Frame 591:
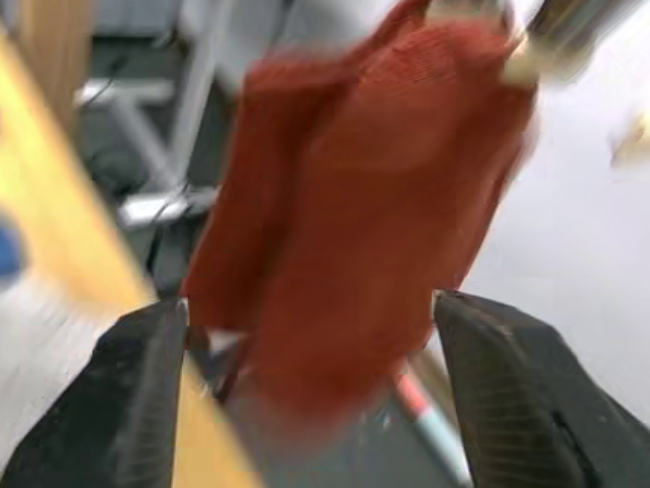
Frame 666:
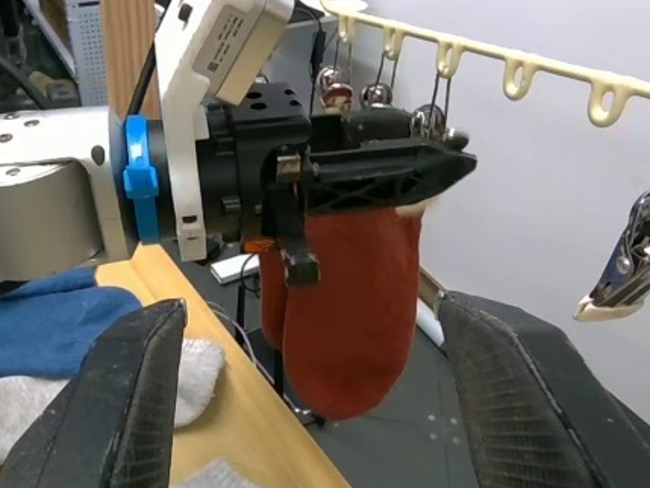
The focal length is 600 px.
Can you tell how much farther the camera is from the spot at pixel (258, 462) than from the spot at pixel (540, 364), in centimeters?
Approximately 28.7 centimetres.

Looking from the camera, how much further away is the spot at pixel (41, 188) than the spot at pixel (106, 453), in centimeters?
Approximately 14.0 centimetres.

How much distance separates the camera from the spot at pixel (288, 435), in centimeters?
Approximately 37.9 centimetres.

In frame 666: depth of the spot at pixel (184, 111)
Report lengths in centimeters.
Approximately 20.1 centimetres.

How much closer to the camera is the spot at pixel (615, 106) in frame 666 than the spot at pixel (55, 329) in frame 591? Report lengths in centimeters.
3.8 centimetres.

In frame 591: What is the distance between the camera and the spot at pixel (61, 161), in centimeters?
Approximately 33.4 centimetres.

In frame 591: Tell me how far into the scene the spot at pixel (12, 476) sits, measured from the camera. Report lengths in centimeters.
Approximately 5.7 centimetres.

